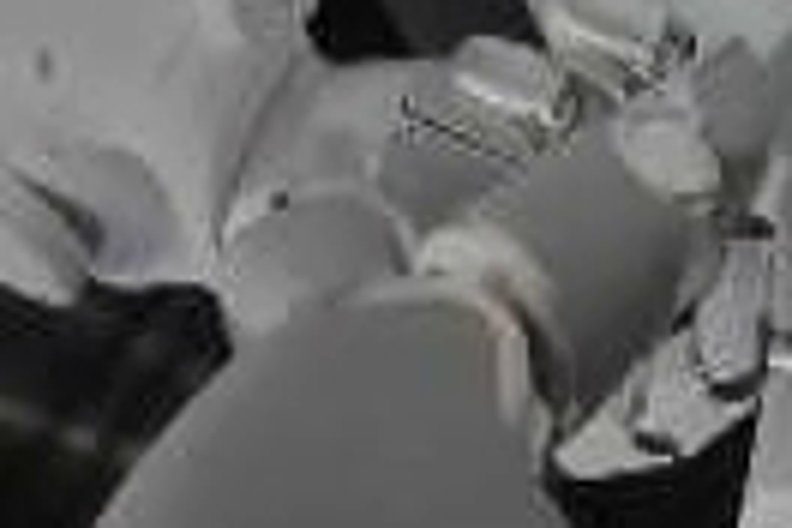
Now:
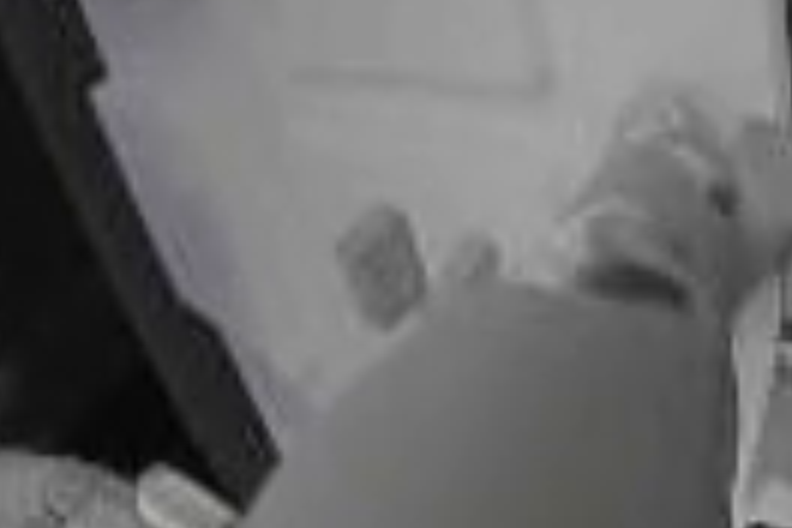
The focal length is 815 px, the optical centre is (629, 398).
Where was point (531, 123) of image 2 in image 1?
out of view
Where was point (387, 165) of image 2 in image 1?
out of view
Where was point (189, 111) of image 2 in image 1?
out of view
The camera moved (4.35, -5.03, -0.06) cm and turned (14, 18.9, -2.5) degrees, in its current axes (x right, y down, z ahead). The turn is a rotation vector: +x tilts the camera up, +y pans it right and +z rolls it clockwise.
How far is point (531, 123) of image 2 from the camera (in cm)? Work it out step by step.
Match in image 1: out of view, so can't triangulate
Depth ≈ 16.4 cm
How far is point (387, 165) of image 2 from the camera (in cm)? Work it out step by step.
Match in image 1: out of view, so can't triangulate
Depth ≈ 20.5 cm
